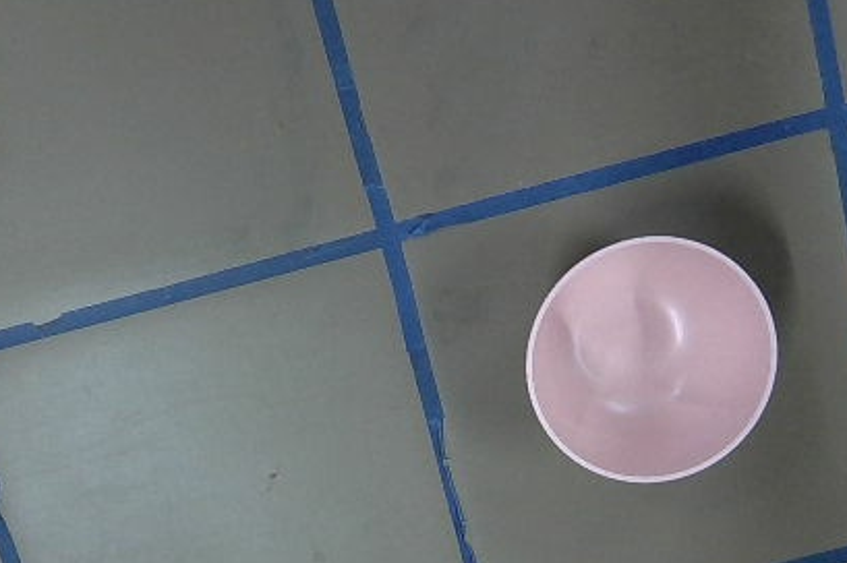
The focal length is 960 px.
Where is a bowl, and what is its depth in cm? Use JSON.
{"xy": [651, 354], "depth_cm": 50.9}
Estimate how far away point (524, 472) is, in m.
0.526
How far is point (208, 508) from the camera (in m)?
0.524
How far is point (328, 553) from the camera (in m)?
0.531
